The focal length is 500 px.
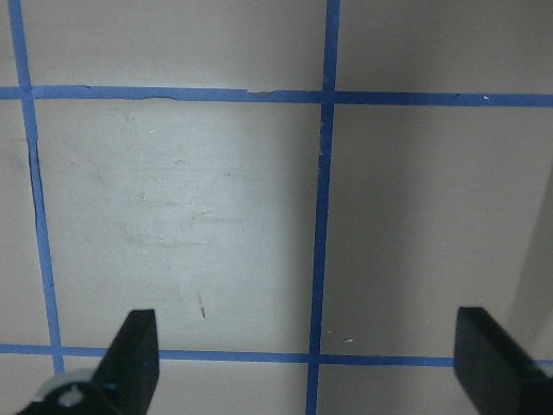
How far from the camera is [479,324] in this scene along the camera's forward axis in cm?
13.1

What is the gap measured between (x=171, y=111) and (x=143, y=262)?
0.444ft

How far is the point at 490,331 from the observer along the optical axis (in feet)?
0.416

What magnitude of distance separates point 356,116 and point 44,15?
0.251 m

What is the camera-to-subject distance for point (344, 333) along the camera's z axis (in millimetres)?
455

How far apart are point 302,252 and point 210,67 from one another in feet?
0.562

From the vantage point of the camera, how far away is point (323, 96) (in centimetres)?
38.8

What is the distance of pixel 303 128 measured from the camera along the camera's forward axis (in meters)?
0.396

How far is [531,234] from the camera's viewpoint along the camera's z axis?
42.3 cm

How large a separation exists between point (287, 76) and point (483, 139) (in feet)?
0.539

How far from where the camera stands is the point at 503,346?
119mm

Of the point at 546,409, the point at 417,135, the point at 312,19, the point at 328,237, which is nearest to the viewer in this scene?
the point at 546,409

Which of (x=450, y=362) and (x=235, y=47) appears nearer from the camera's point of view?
(x=235, y=47)

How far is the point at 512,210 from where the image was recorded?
41.6cm

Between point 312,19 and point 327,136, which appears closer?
point 312,19

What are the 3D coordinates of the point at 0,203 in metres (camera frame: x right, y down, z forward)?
(-0.234, -0.003, 0.419)

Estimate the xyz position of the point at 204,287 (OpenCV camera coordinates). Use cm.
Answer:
(-6.3, 7.1, 44.2)

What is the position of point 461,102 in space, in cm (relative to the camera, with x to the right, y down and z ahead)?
(14.4, -8.2, 38.8)

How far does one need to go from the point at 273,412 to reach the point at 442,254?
8.65 inches

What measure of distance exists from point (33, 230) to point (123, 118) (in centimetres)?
12.9

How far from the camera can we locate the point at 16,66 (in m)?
0.383

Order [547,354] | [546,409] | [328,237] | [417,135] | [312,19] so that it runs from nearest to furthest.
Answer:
[546,409]
[312,19]
[417,135]
[328,237]
[547,354]

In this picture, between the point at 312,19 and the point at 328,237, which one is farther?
the point at 328,237
